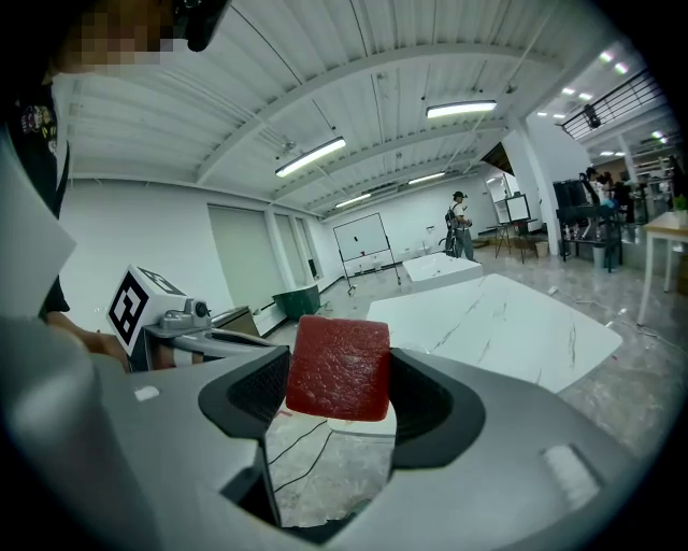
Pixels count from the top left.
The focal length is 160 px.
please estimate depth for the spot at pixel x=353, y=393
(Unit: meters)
Around 0.076m.

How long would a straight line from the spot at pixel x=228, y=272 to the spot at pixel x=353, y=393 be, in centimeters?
Around 305.8cm.

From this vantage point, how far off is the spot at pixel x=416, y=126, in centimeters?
Around 223.9cm.

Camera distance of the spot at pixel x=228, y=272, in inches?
Around 95.9in.

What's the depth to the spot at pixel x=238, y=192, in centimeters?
Around 252.6cm.

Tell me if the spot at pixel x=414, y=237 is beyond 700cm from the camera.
No.

